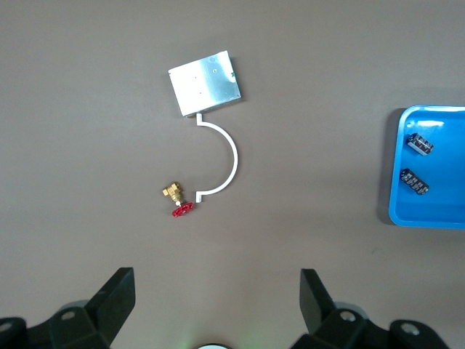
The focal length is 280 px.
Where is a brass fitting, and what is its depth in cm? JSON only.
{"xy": [173, 190], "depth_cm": 63.8}
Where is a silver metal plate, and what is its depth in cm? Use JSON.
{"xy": [204, 83], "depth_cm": 58.5}
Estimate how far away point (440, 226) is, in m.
0.62
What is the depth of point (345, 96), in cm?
61.6
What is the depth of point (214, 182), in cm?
65.3
